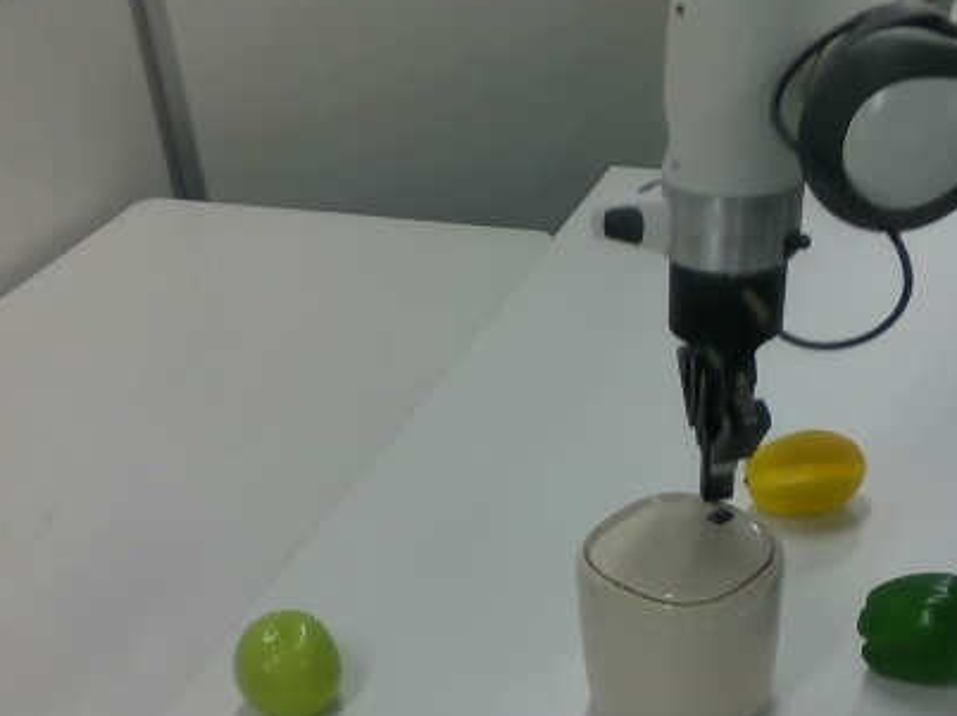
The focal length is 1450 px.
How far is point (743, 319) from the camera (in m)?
0.902
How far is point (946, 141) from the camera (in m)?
0.736
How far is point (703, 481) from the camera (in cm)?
100.4
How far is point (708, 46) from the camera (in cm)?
81.2
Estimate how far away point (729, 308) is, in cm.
89.8
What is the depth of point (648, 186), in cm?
90.4
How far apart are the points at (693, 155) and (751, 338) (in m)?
0.122
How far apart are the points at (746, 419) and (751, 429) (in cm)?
0.8
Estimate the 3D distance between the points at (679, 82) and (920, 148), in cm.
16.2
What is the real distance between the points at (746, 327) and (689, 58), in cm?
16.8
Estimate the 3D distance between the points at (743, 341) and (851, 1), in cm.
20.6
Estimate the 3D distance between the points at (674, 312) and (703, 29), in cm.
18.0
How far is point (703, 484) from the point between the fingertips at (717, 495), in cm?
1.7
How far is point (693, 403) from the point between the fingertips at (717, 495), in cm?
7.3
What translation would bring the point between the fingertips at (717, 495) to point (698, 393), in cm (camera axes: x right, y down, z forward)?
-1.8, -6.7, -4.1
